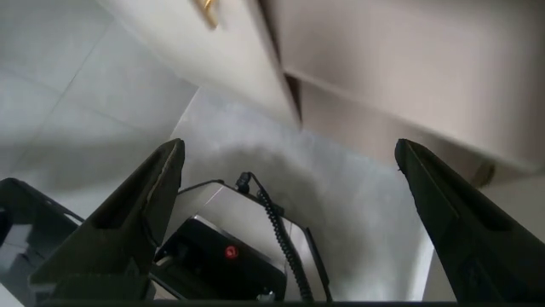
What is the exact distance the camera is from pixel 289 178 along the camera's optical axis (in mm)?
966

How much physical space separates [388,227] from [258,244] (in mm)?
384

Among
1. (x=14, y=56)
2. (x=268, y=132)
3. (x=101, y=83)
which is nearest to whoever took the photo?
(x=14, y=56)

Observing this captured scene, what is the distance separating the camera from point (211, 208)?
0.780 m

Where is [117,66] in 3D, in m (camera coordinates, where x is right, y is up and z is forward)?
(-0.415, 0.239, 0.743)

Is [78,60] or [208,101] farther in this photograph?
[208,101]

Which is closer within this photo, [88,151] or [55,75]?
[55,75]

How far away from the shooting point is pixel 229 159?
1048 millimetres

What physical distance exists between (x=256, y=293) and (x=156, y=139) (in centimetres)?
65.0

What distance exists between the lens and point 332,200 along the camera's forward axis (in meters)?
0.905

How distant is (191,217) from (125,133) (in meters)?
0.363

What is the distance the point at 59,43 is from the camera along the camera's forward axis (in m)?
0.585

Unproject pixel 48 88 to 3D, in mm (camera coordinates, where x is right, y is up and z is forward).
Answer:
(-509, 153, 630)

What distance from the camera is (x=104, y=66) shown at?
28.03 inches

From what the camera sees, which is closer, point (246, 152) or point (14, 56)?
point (14, 56)

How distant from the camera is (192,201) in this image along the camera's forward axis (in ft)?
2.586

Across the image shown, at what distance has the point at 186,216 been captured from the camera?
78.7cm

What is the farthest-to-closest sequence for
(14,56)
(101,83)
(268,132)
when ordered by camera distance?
(268,132), (101,83), (14,56)

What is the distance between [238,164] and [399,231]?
575mm

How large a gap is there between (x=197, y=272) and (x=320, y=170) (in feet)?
1.557

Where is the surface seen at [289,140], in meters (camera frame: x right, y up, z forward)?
(0.059, 0.051, 0.955)

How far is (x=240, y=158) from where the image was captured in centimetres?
103.2

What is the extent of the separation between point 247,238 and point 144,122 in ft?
1.727
